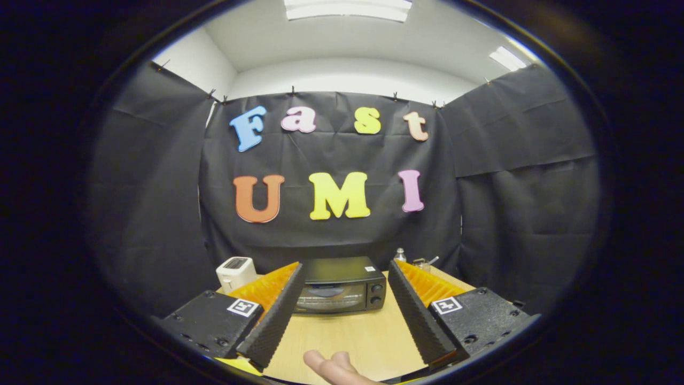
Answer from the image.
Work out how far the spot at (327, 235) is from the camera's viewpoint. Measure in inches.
It's 36.3 in away.
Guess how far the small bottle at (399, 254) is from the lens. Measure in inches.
27.9 in or so.
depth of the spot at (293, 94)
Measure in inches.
Around 40.6 in.
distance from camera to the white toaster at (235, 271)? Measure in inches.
Roughly 20.0 in.
